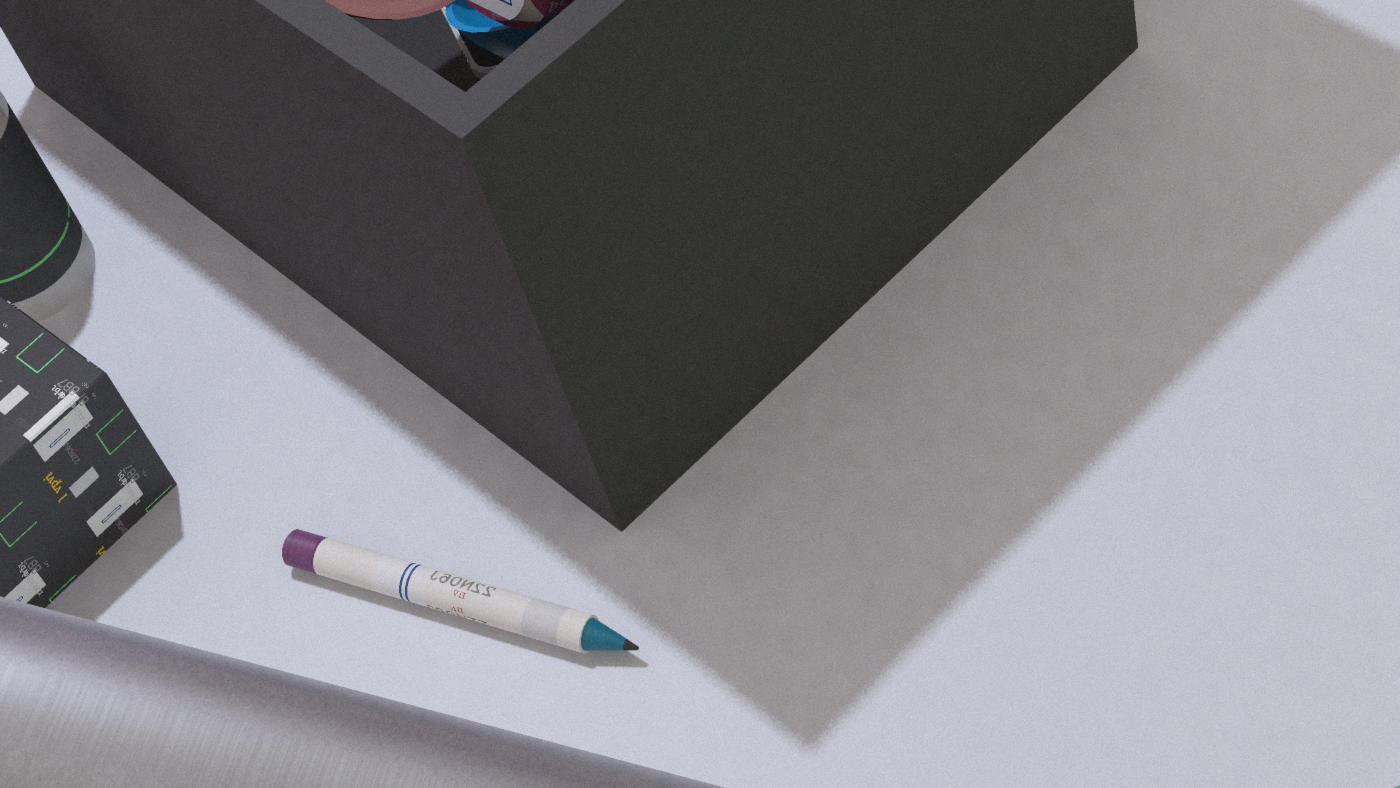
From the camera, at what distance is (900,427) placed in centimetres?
96.8

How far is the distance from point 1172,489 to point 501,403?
249 mm

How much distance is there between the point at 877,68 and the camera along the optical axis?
93.3 cm

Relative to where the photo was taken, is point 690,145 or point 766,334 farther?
point 766,334

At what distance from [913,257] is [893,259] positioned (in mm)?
13

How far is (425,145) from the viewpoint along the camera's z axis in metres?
0.824

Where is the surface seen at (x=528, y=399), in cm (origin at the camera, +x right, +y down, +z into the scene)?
(-6.2, 0.2, 93.6)

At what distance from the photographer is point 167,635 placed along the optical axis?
3.212ft

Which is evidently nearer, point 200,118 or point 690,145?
point 690,145

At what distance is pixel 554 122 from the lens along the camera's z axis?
821mm

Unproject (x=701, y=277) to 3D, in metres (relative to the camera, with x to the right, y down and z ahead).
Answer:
(0.001, -0.042, 0.920)

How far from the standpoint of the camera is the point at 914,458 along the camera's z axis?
95.8cm

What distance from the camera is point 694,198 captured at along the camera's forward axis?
0.894 meters

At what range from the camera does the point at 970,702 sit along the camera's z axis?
892 mm

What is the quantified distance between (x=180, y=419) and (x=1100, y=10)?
403mm

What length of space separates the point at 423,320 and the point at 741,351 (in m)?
0.120

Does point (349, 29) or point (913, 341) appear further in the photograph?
point (913, 341)

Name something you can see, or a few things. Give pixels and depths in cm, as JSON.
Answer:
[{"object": "marker", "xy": [451, 593], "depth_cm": 94.7}]
